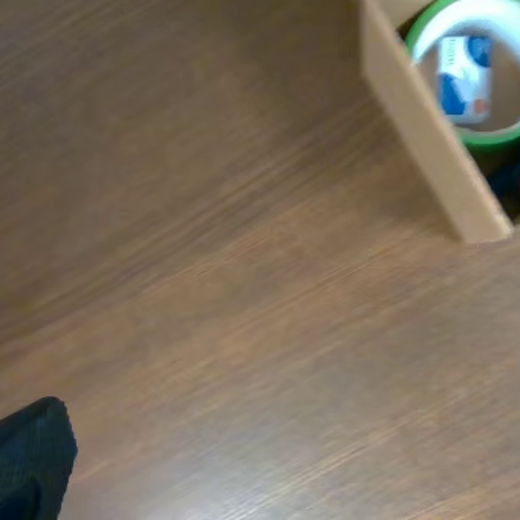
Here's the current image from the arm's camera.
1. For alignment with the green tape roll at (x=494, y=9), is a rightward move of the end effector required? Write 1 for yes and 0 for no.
1
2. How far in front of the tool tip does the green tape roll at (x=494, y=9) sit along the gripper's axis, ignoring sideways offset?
Along where the gripper points, the separation between its tips and the green tape roll at (x=494, y=9) is 9.7 inches.
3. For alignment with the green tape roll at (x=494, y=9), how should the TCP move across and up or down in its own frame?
The in-plane displacement from the gripper axis to the green tape roll at (x=494, y=9) amounts to 4.0 inches right and 2.7 inches up.
